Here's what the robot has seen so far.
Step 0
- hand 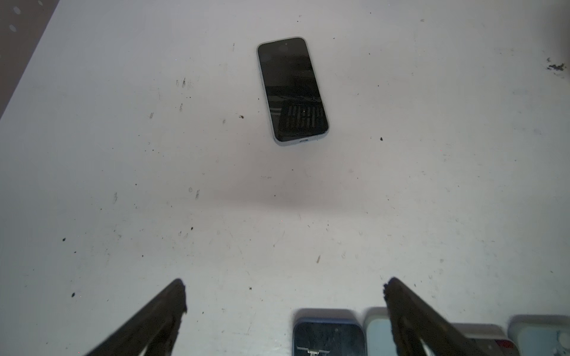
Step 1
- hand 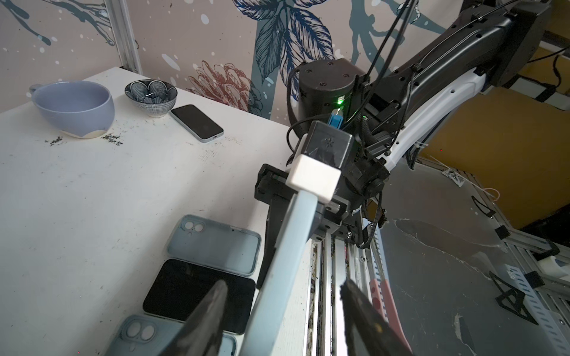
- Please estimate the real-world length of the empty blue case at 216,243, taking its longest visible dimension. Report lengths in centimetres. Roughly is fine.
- 15 centimetres.
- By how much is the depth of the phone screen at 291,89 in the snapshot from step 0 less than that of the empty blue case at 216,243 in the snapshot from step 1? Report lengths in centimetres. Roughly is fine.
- 9 centimetres.
